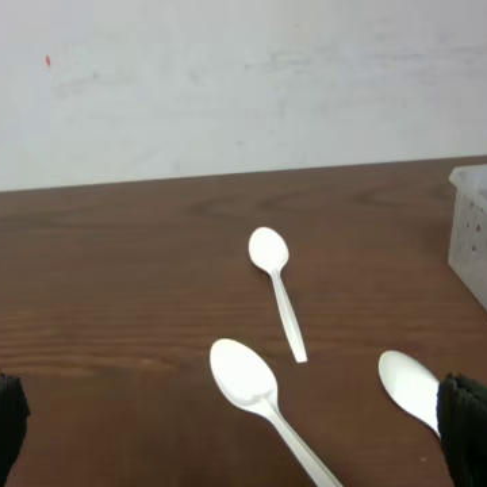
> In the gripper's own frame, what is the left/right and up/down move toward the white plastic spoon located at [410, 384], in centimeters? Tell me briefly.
It's 12.2 cm right and 13.7 cm down.
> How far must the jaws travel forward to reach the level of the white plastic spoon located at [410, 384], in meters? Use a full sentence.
The axial distance from the jaws to the white plastic spoon located at [410, 384] is 0.147 m.
